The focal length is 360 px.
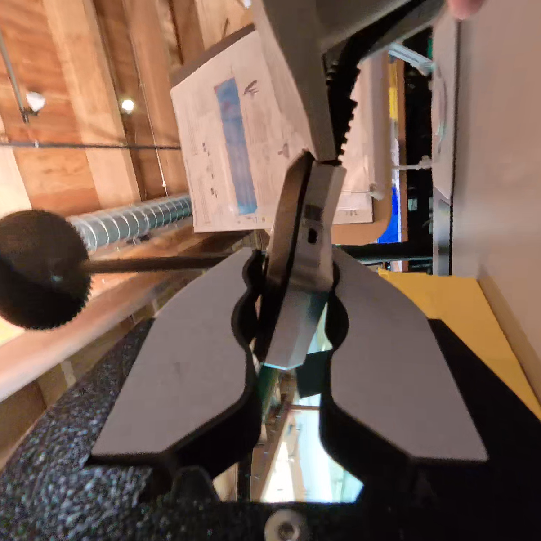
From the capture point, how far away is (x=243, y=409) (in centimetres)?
7.0

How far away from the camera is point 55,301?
1249 millimetres

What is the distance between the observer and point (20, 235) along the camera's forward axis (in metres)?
1.16

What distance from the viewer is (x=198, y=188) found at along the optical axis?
2.452 ft

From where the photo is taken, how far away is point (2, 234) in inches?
43.95

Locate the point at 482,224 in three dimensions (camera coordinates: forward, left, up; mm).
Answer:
(355, -215, 45)

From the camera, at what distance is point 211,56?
61.6cm

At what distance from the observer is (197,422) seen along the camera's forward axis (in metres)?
0.07

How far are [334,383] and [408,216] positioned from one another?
1829mm

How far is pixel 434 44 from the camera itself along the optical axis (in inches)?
21.90

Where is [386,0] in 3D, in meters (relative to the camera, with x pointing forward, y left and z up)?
(0.092, -0.029, 0.067)

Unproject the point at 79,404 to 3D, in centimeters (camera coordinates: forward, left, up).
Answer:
(7.2, 3.7, -2.7)

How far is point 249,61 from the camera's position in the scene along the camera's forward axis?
557mm
